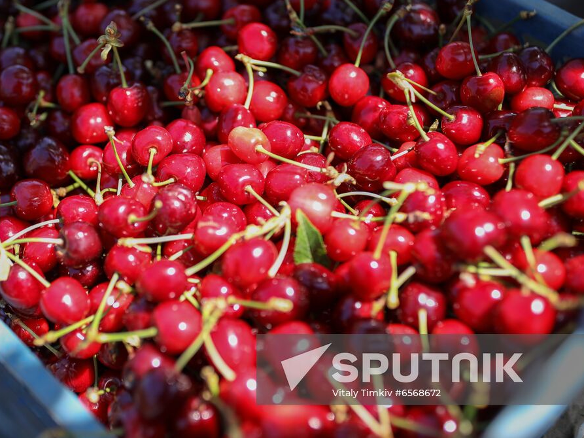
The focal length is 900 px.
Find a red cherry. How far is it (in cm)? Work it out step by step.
Pixel: (473, 233)
Opposite edges: (441, 235), (505, 231)
Size in pixels = sqrt((505 - 441)**2 + (235 - 231)**2) = 64 px
True size ~ 2.1 cm
Depth = focal length * true size / size in pixels = 900 * 2.1 / 64 = 29.5 cm
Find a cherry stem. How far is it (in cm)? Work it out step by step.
Pixel: (154, 240)
Opposite edges: (118, 242), (193, 236)
Size in pixels = sqrt((193 - 118)**2 + (242 - 236)**2) = 75 px
True size ~ 2.6 cm
Depth = focal length * true size / size in pixels = 900 * 2.6 / 75 = 31.2 cm
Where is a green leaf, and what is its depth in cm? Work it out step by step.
Pixel: (309, 244)
Opposite edges: (298, 210), (320, 265)
Size in pixels = sqrt((320 - 298)**2 + (265 - 210)**2) = 59 px
True size ~ 2.1 cm
Depth = focal length * true size / size in pixels = 900 * 2.1 / 59 = 32.0 cm
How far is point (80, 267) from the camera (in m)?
0.335
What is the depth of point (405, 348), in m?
0.292
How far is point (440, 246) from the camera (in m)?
0.304
